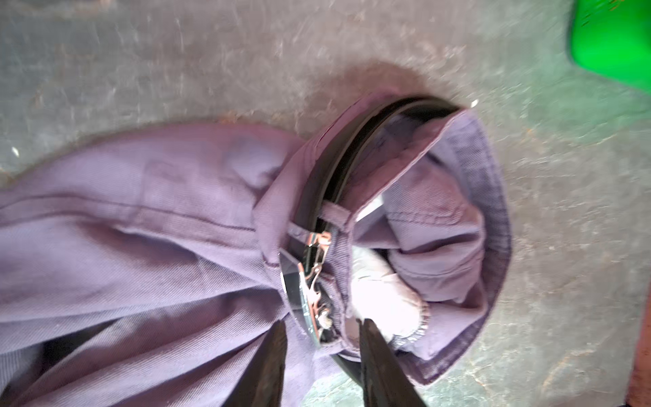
- How far must I push the gripper forward so the fingertips line up with the black belt, in cm? Roughly is fine.
= 6
- In this picture, the black belt is left of the gripper or right?
= left
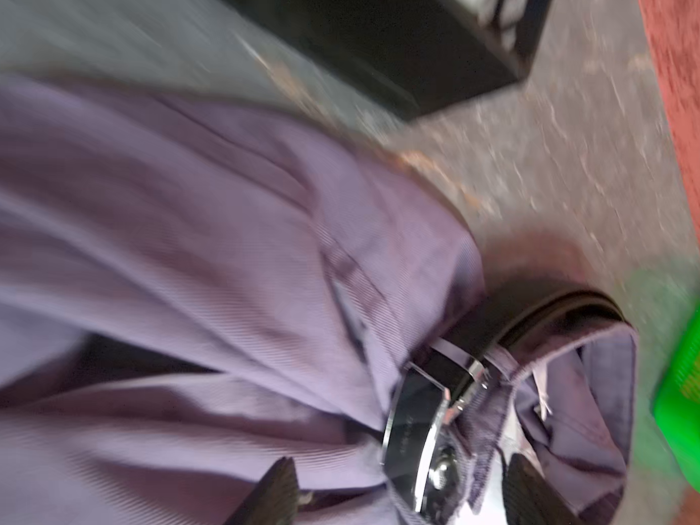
- How far must I push the gripper forward so the fingertips line up with the belt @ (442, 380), in cm? Roughly is fine.
= 8
- In this picture, the belt is left of the gripper or right?
= right
